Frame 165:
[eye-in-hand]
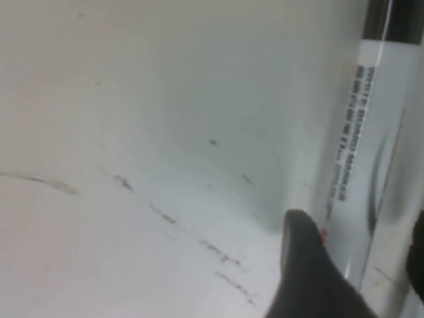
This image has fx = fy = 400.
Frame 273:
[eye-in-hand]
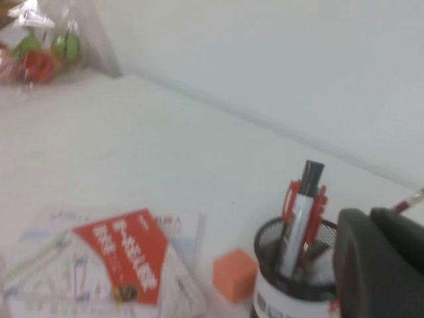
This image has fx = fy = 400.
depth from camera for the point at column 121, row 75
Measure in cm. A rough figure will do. about 104 centimetres
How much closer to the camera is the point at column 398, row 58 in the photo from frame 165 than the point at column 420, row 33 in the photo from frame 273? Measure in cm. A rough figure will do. 40 centimetres
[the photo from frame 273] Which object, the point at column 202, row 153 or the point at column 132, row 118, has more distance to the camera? the point at column 132, row 118
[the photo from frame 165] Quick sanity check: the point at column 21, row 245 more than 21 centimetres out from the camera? no
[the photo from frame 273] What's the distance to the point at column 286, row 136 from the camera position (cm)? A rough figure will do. about 74 centimetres
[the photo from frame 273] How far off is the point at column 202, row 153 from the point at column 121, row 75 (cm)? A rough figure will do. about 45 centimetres
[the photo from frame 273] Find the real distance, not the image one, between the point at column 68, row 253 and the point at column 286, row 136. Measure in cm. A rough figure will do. about 43 centimetres
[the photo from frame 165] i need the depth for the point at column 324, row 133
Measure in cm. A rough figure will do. about 13 centimetres
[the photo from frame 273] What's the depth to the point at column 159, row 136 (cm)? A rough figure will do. about 75 centimetres
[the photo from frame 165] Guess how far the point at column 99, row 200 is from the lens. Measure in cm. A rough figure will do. about 13 centimetres
